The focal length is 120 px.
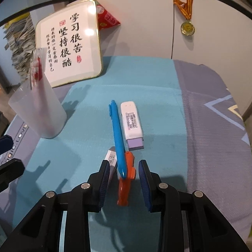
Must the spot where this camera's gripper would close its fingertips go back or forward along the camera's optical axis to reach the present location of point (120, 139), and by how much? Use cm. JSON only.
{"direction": "forward", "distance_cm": 2.5}

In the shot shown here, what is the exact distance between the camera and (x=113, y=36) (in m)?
0.453

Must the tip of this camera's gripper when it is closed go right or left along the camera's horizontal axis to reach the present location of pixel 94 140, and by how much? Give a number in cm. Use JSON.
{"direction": "left", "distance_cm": 4.6}

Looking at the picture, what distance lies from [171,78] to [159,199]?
0.259 meters

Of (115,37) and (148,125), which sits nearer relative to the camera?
(148,125)

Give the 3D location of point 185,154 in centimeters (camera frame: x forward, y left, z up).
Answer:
(14.6, -8.1, -3.7)

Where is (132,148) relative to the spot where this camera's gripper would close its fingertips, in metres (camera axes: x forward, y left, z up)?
(0.027, -0.010, 0.014)

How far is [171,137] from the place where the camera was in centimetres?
16.3

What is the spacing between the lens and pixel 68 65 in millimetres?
259

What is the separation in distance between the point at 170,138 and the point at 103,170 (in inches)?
4.28

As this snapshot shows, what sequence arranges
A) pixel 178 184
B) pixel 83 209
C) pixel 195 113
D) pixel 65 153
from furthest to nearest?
1. pixel 195 113
2. pixel 65 153
3. pixel 178 184
4. pixel 83 209

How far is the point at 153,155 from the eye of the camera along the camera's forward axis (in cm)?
15.0

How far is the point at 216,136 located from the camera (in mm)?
154

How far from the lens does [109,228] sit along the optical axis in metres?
0.098

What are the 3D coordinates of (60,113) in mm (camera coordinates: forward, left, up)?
(183, 113, 23)

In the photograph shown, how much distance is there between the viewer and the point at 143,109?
19.9 cm

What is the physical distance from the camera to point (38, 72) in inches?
4.68

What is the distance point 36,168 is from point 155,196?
188mm

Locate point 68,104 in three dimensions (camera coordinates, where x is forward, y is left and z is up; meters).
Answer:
(0.229, 0.122, 0.046)

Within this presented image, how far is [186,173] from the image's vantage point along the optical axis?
0.130m

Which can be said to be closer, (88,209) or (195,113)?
(88,209)

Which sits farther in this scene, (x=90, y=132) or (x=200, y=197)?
(x=90, y=132)

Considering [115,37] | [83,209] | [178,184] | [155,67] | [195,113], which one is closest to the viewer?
[83,209]

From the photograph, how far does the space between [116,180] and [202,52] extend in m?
0.575

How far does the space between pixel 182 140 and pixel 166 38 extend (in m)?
0.474

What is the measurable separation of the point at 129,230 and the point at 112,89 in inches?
9.55

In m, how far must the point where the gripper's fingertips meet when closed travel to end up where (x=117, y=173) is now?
0.022
